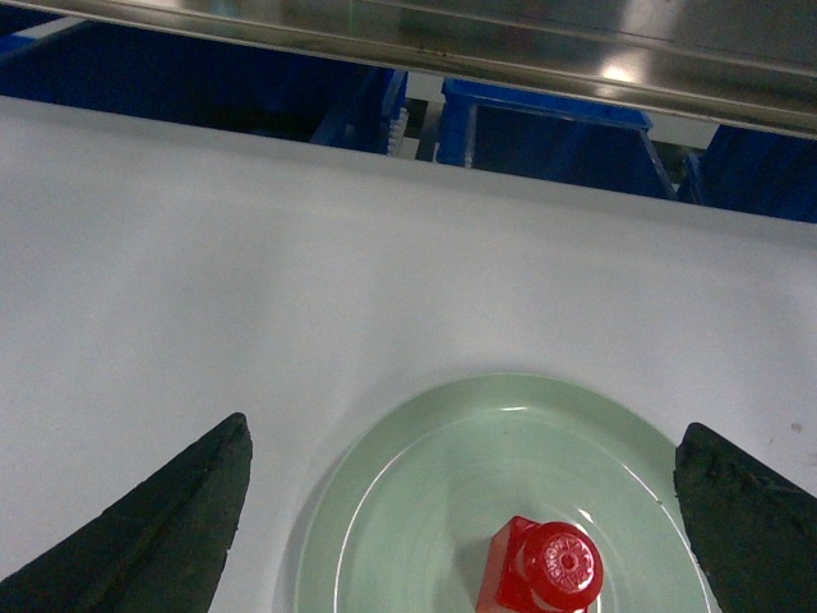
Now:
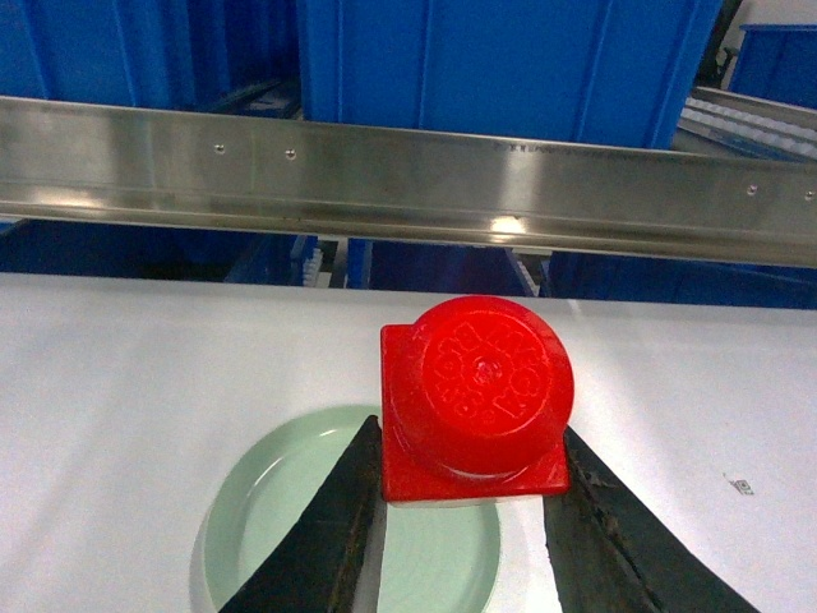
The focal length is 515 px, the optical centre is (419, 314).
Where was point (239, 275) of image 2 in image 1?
[329, 132]
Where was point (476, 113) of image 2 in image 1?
out of view
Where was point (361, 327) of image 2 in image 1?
[517, 233]
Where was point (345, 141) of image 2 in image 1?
out of view
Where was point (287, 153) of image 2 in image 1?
out of view
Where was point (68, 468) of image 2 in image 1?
[96, 417]
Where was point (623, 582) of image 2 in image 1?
on the gripper
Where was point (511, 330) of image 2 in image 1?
moved
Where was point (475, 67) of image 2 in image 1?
out of view
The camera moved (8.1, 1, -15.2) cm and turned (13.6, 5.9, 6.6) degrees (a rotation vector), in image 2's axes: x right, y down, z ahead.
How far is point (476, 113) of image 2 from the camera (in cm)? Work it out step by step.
Match in image 1: out of view, so can't triangulate
Depth by eye ≈ 40.9 cm
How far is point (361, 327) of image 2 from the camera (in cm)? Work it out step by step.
Match in image 1: (517, 233)
Lens distortion: small
With the camera's turn undone = (517, 233) rotated by (-13.6, -5.9, -6.6) degrees = (459, 349)
Disparity in x = 459 - 361 = 98 px
Pixels from centre = 459 - 419 = 40 px
Depth = (focal length × move right - pixels from centre × move ahead) / disparity = (515 × 8.1 - 40 × (-15.2)) / 98 = (4171.5 - (-608)) / 98 = 4779.5 / 98 = 48.8 cm
